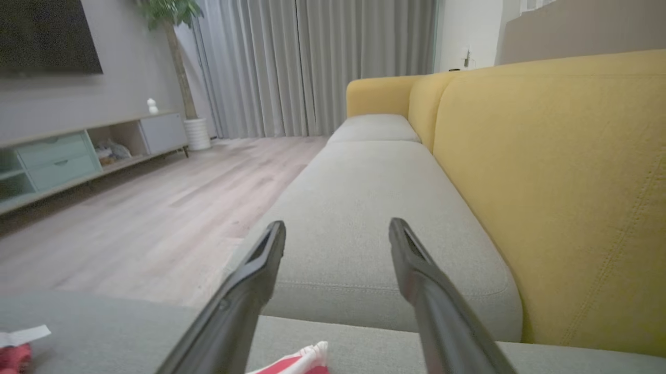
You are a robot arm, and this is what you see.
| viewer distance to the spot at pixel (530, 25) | 1012 mm. |
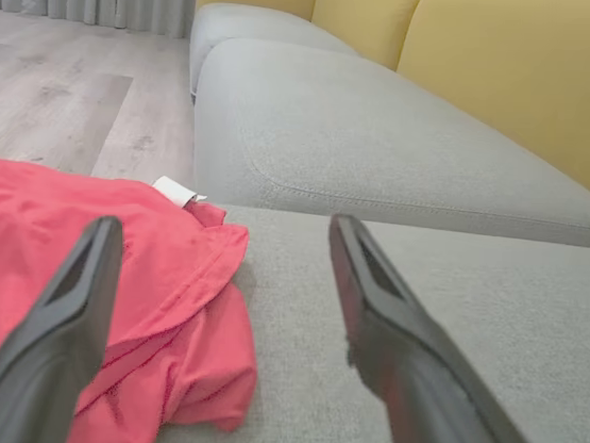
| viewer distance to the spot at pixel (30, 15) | 3163 mm. |
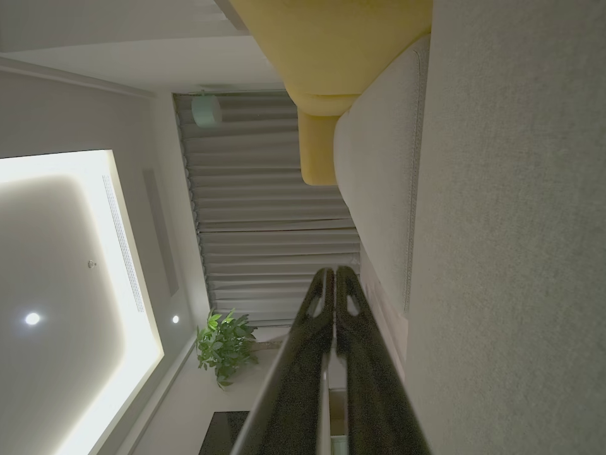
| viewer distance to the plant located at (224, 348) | 3438 mm. |
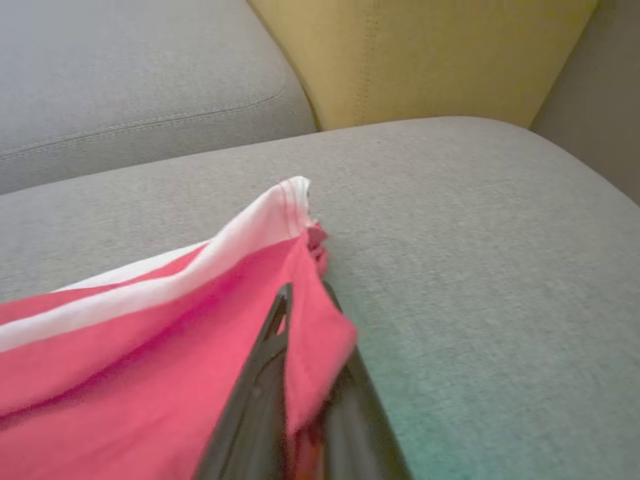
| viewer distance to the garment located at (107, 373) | 127 mm. |
